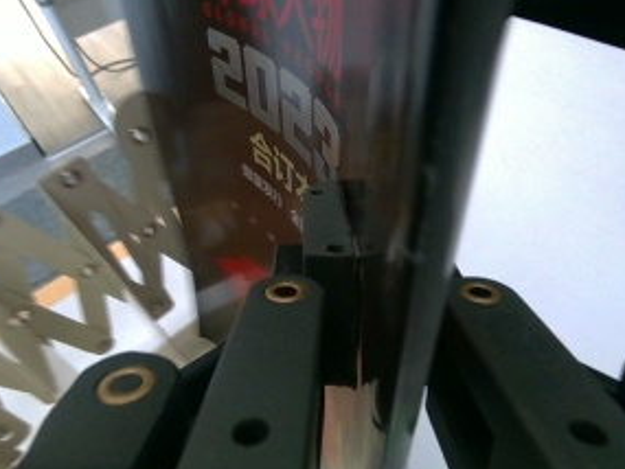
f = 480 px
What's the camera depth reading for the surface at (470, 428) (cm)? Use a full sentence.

Measured from the camera, the surface at (470, 428) is 6.7 centimeters away.

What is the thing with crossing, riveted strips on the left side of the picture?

A beige folding lattice rack

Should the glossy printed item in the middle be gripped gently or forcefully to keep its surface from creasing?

Gently

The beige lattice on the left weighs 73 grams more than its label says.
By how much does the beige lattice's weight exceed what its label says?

73 grams

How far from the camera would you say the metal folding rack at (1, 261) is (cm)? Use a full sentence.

The range from the camera to the metal folding rack at (1, 261) is 22.9 centimeters.

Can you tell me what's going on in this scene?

A black gripper with brass-ringed holes is up against a glossy, dark reddish-brown printed item marked 2023. A beige lattice of riveted strips stands to the left, and there is a plain white surface on the right. Part of a floor with a cable on it shows in the top left corner.

